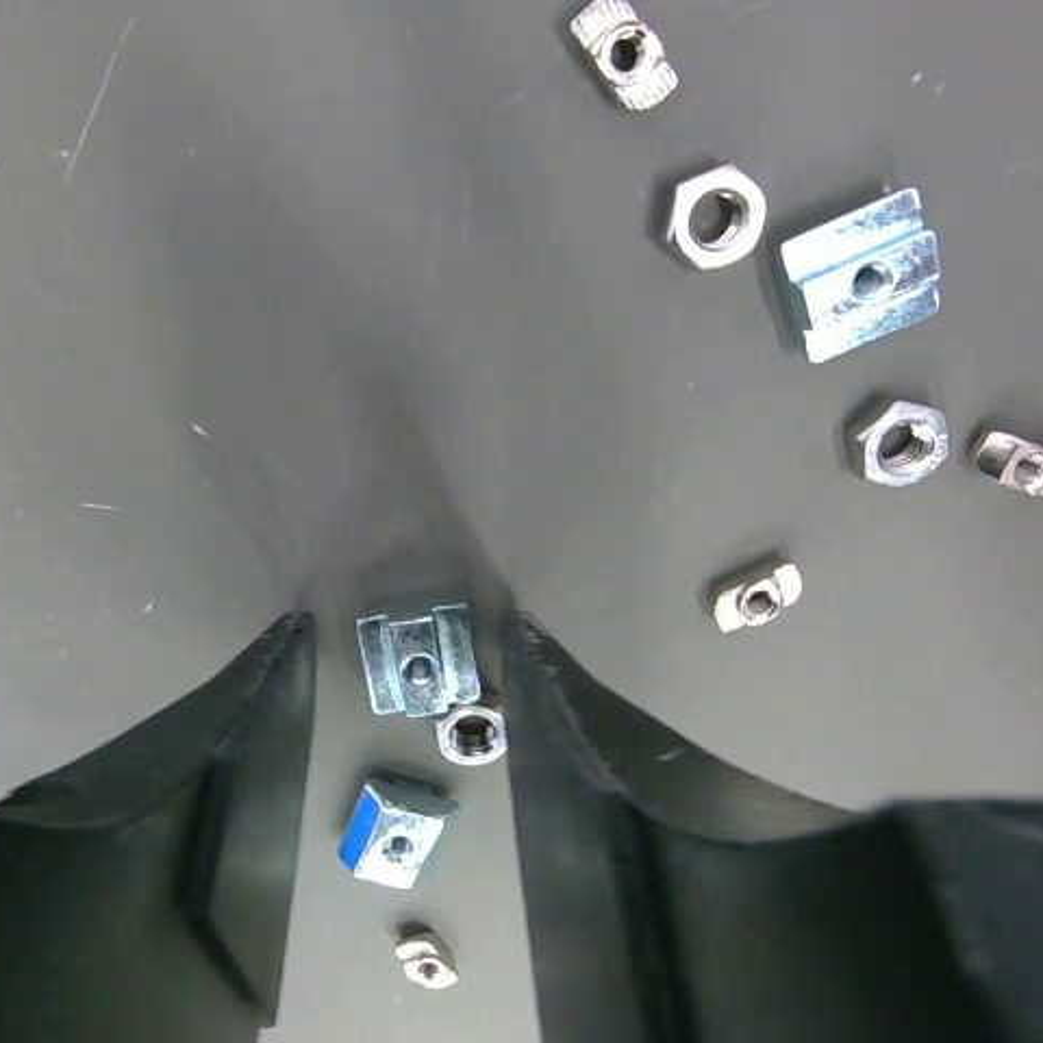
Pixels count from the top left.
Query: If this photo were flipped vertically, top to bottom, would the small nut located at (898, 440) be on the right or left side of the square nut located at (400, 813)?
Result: Right.
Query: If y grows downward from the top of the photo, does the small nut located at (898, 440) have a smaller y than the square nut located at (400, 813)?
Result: Yes.
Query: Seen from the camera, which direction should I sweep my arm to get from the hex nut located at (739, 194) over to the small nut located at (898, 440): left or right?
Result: Right.
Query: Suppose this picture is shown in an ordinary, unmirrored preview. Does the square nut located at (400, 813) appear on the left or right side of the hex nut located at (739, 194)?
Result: Left.
